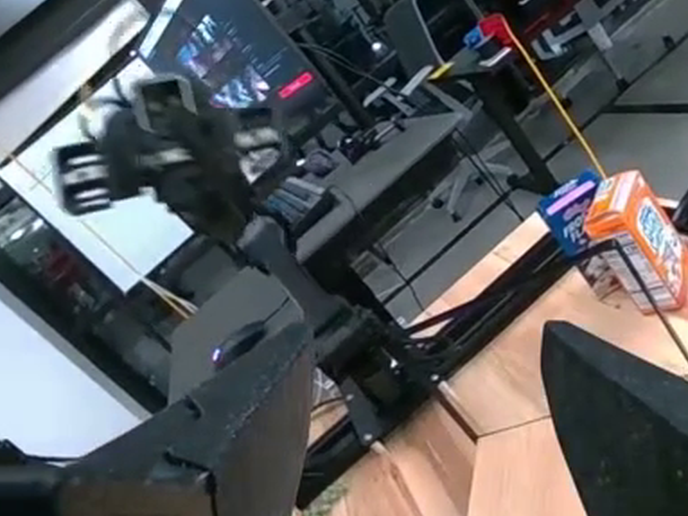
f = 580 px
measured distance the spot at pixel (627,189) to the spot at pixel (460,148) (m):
0.574
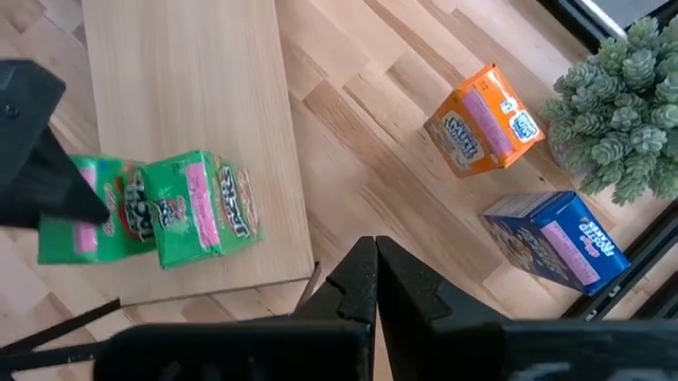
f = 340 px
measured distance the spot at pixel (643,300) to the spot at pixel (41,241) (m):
0.556
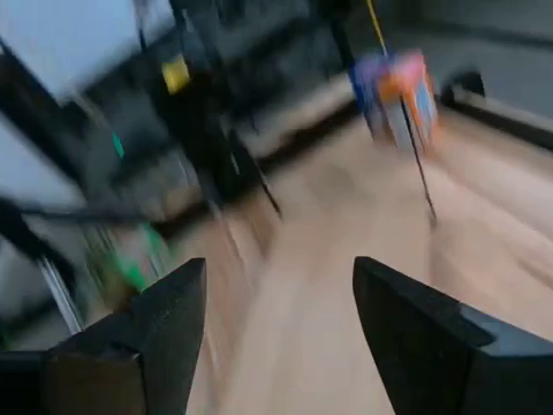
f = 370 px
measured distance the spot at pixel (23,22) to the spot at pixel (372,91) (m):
3.168
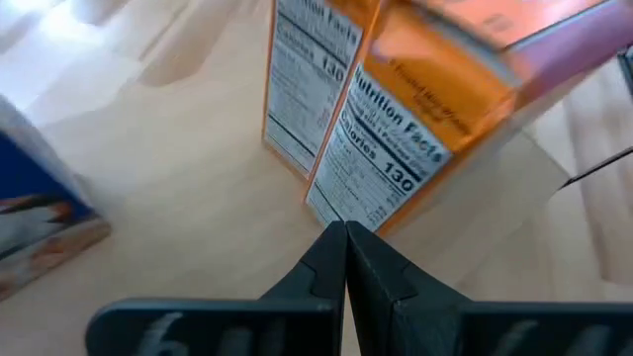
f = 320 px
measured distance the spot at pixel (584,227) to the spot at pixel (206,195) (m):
0.312
